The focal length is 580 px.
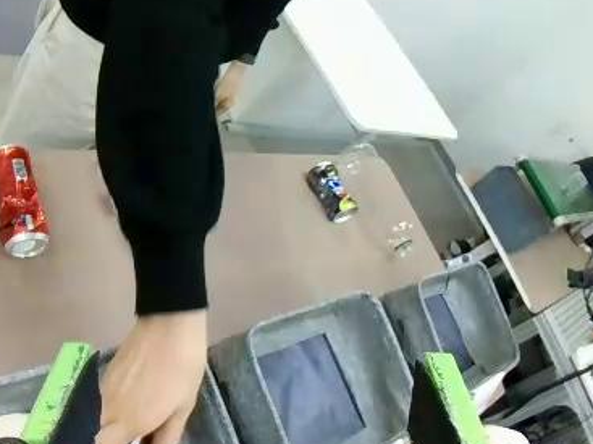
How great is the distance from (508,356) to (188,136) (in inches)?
31.14

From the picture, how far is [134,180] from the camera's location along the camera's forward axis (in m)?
0.410

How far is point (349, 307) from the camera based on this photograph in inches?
31.61

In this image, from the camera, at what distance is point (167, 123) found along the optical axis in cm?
40.6

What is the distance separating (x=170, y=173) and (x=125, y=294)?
0.982ft

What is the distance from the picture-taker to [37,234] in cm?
56.1

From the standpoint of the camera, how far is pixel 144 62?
40.0 centimetres

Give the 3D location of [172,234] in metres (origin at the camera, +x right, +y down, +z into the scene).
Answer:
(-0.090, 0.009, 0.416)

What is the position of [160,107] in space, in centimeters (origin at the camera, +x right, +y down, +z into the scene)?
(-9.6, -8.3, 40.3)

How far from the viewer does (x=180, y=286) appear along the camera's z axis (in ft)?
1.389

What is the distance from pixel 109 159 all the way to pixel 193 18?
0.123 m

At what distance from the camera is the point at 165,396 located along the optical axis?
42.2cm

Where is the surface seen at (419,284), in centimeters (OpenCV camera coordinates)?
(18.9, 9.5, 87.4)

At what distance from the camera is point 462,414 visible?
0.113m

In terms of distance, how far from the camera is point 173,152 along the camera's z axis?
41.0 cm
